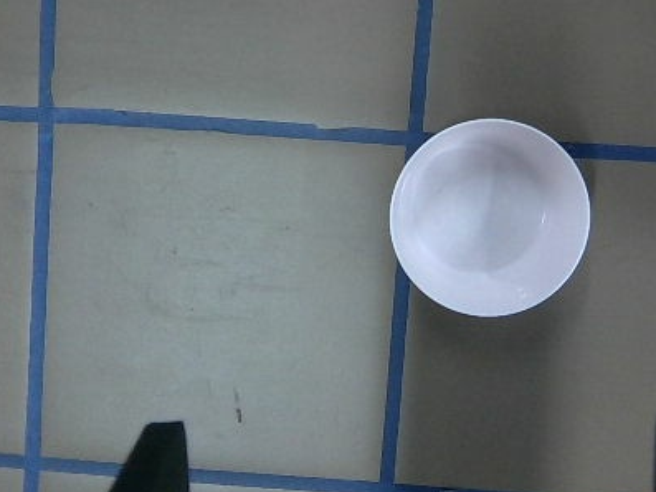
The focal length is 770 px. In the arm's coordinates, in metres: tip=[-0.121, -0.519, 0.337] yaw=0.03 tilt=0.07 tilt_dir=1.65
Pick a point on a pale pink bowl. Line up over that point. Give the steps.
Pale pink bowl: at (489, 218)
Where the gripper would land: (382, 226)
Offset right in the image ≈ 0.070 m
Offset up in the image ≈ 0.004 m
Image right, in the arm's axes = (cos(yaw), sin(yaw)) = (cos(0.03), sin(0.03)) = (1.000, 0.030)
Image up, in the arm's axes = (-sin(yaw), cos(yaw)) = (-0.030, 1.000)
Move = offset right * image right + offset up * image up = 0.070 * (1.000, 0.030) + 0.004 * (-0.030, 1.000) = (0.070, 0.006) m
Target = tip + move = (-0.121, -0.519) + (0.070, 0.006) = (-0.051, -0.513) m
Distance to move = sqrt(0.070^2 + 0.006^2) = 0.070 m
Lined up before moving (within 0.02 m)? 0.070 >= 0.02, so no
